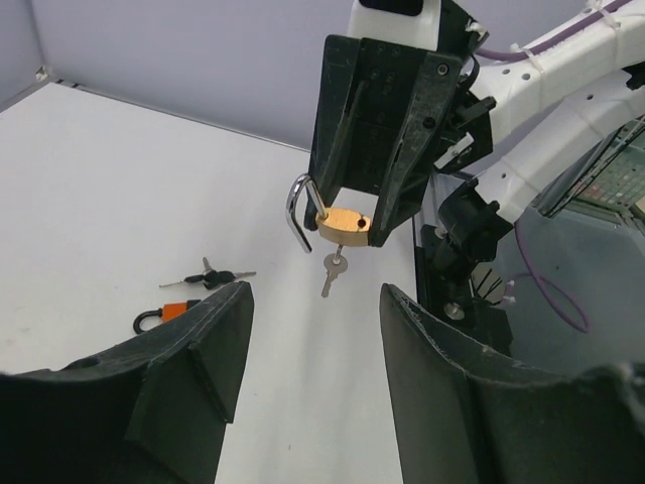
Need to know the nearer one: the spot at pixel (473, 406) or the spot at pixel (550, 139).
A) the spot at pixel (473, 406)
B) the spot at pixel (550, 139)
A
What's the camera's distance to the spot at pixel (325, 392)?
A) 246 millimetres
B) 436 millimetres
B
Length of the straight line joining the spot at pixel (473, 406) and the spot at pixel (325, 392)?
A) 232 millimetres
B) 732 millimetres
C) 130 millimetres
D) 412 millimetres
D
Which is farther from the spot the photo was taken from, the spot at pixel (370, 191) or the spot at pixel (163, 381)?
A) the spot at pixel (163, 381)
B) the spot at pixel (370, 191)
B
